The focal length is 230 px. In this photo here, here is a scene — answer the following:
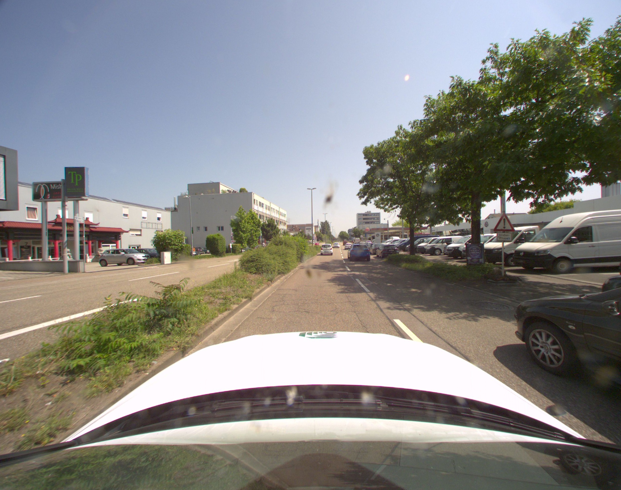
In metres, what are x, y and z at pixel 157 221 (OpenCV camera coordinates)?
(-30.79, -4.32, 45.56)

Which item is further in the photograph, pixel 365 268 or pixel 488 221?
pixel 488 221

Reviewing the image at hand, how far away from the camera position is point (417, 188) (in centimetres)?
1655

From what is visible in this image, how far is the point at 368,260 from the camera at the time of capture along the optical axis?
814 inches

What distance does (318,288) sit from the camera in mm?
8367

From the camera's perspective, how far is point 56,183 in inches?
577

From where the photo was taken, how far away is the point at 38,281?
10327mm

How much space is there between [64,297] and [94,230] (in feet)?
104

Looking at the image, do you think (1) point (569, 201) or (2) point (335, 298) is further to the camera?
(1) point (569, 201)

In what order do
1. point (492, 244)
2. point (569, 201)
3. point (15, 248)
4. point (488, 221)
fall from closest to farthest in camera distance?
1. point (492, 244)
2. point (15, 248)
3. point (488, 221)
4. point (569, 201)

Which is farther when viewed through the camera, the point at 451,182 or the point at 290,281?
the point at 451,182

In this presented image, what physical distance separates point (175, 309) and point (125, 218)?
149ft

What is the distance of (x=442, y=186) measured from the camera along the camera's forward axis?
12.0 metres

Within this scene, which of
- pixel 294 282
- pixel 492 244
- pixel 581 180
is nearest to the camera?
pixel 581 180

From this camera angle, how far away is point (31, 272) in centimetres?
1412

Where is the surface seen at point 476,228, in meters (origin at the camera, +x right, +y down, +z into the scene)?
(7.14, -0.67, 10.28)

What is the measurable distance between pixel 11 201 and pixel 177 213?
4959 centimetres

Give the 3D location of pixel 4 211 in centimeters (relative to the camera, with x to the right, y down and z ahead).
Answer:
(-1969, -204, 1477)

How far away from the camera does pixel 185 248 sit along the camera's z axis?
23077 mm

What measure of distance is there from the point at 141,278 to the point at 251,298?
7.08m

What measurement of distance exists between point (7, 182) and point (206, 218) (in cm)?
4650

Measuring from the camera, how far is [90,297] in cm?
627

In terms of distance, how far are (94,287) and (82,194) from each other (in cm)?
864
